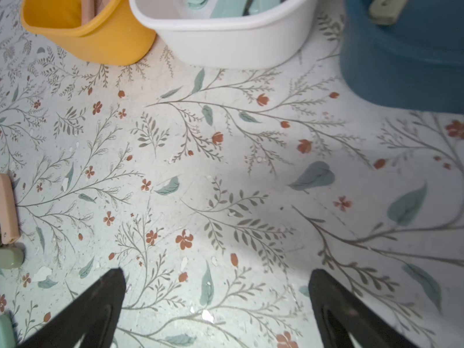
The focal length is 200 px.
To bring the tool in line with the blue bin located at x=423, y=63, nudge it right.
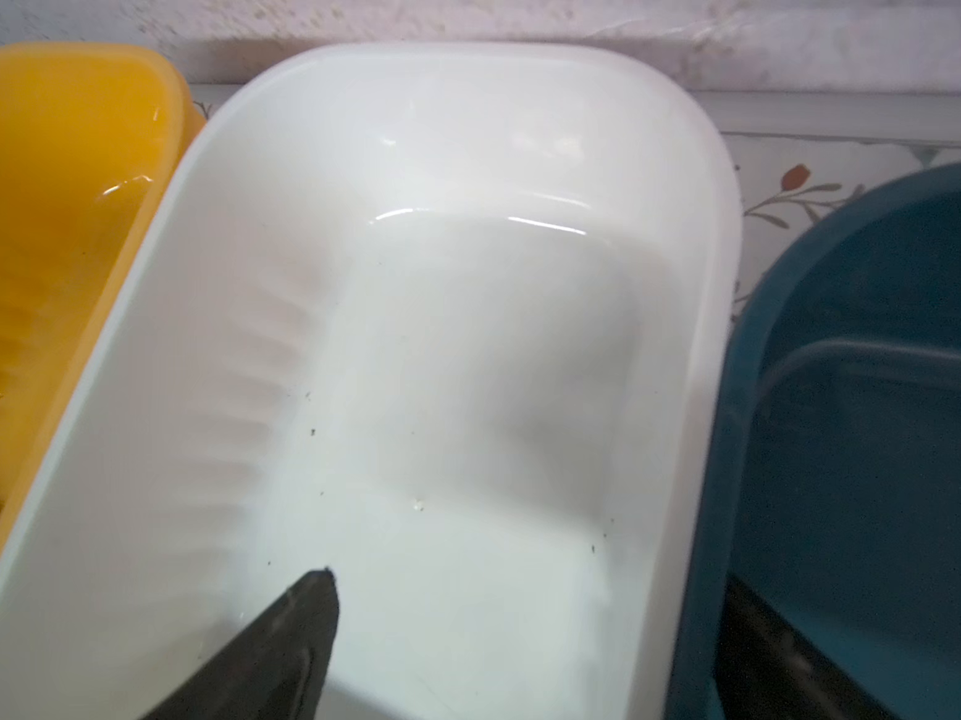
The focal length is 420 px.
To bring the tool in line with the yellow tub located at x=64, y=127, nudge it left.
